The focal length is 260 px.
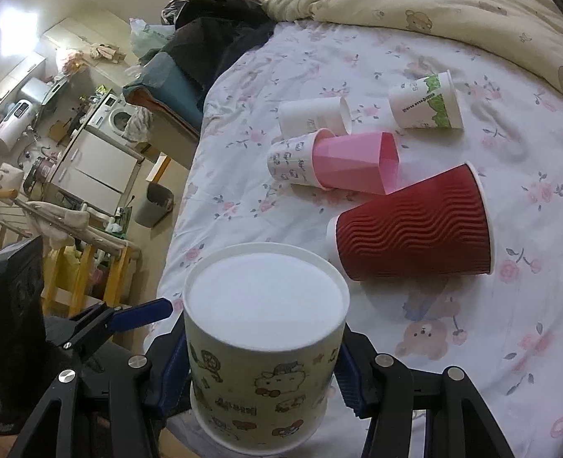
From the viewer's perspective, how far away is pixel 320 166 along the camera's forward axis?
10.28 inches

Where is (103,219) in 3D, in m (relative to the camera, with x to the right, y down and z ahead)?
(-1.669, -0.117, 2.005)

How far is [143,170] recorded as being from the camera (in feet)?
7.713

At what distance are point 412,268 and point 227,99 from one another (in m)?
0.559

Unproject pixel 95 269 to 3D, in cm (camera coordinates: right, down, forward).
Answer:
(-155.5, 31.6, 172.8)

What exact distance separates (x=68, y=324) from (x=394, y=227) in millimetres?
263

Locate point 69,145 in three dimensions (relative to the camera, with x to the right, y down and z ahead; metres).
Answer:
(-2.078, -0.891, 1.804)

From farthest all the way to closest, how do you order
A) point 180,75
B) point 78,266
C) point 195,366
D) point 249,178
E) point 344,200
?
point 78,266 → point 180,75 → point 249,178 → point 344,200 → point 195,366

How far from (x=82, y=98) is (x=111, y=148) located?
2.990 feet

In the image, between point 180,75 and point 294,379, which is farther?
point 180,75

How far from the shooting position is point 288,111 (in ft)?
1.021

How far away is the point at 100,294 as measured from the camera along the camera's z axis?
4.972 feet

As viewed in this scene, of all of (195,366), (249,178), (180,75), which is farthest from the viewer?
(180,75)

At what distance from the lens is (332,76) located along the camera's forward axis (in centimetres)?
40.4

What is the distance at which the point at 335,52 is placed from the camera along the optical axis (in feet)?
1.421

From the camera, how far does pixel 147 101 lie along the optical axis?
50.5cm

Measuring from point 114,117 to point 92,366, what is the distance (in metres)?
2.979

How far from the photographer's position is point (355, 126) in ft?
1.070

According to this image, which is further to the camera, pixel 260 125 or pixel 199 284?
pixel 260 125

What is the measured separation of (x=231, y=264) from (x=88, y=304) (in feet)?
5.596

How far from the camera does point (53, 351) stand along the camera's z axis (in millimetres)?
113

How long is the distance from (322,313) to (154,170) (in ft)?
7.447

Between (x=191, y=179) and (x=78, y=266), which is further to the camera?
(x=78, y=266)
